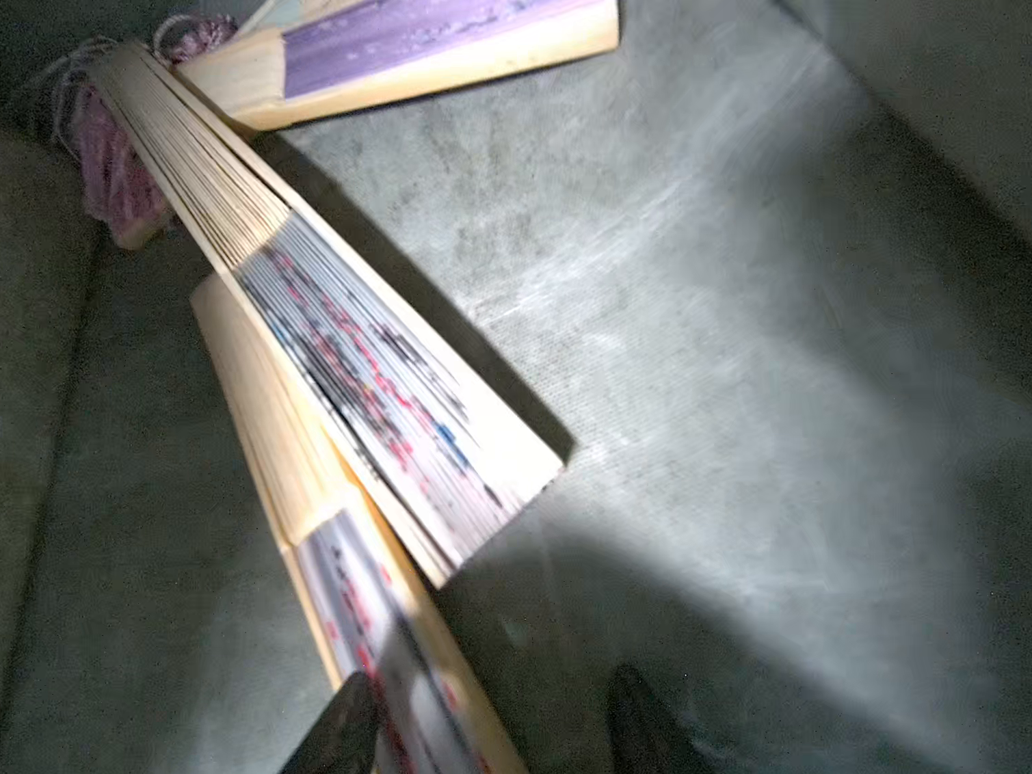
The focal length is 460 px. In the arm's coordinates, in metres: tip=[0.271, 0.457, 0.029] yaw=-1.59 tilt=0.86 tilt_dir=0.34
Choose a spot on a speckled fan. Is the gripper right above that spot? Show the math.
Speckled fan: at (385, 397)
Spot straight below the gripper: (480, 685)
Error right in the image ≈ -0.017 m
Error up in the image ≈ 0.056 m
Image right, in the arm's axes = (cos(yaw), sin(yaw)) = (cos(-1.59), sin(-1.59)) = (-0.019, -1.000)
Image up, in the arm's axes = (-sin(yaw), cos(yaw)) = (1.000, -0.019)
Move = error right × image right + error up × image up = -0.017 × (-0.019, -1.000) + 0.056 × (1.000, -0.019) = (0.056, 0.016) m
Target = tip + move = (0.271, 0.457) + (0.056, 0.016) = (0.327, 0.473) m
Length of the move = √(0.056² + 0.016²) = 0.058 m
Lined up (within 0.02 m)? 0.058 ≥ 0.02, so no
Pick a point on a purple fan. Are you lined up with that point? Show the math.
Purple fan: at (439, 41)
Spot straight below the gripper: (480, 685)
Error right in the image ≈ -0.005 m
Error up in the image ≈ 0.150 m
Image right, in the arm's axes = (cos(yaw), sin(yaw)) = (cos(-1.59), sin(-1.59)) = (-0.019, -1.000)
Image up, in the arm's axes = (-sin(yaw), cos(yaw)) = (1.000, -0.019)
Move = error right × image right + error up × image up = -0.005 × (-0.019, -1.000) + 0.150 × (1.000, -0.019) = (0.150, 0.002) m
Target = tip + move = (0.271, 0.457) + (0.150, 0.002) = (0.421, 0.459) m
Length of the move = √(0.150² + 0.002²) = 0.150 m
Lined up (within 0.02 m)? 0.150 ≥ 0.02, so no
